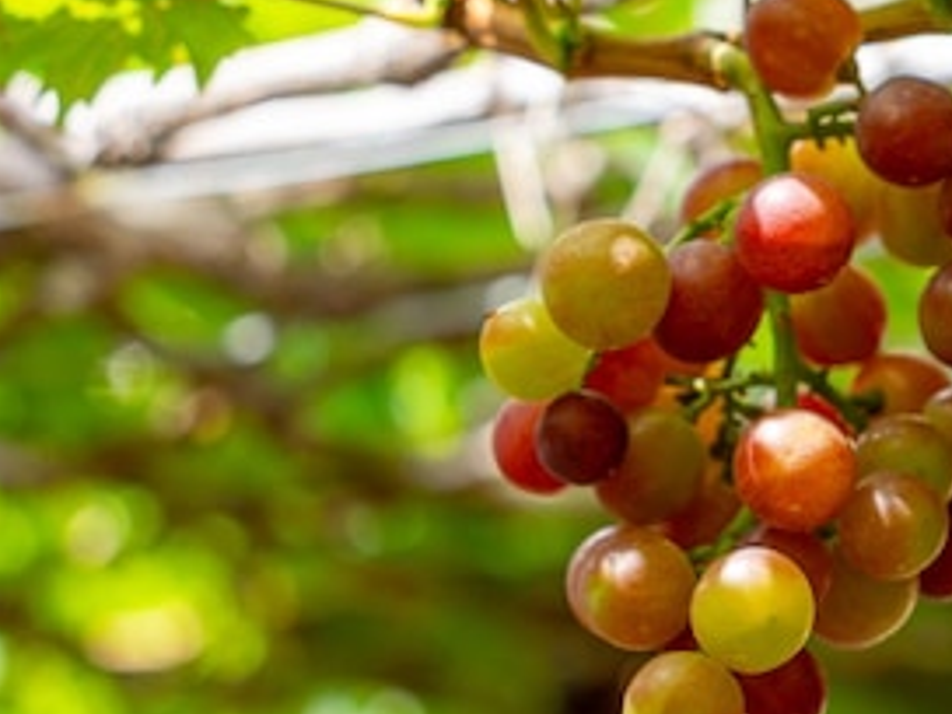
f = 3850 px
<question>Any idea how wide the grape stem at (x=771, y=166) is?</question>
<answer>0.5 centimetres</answer>
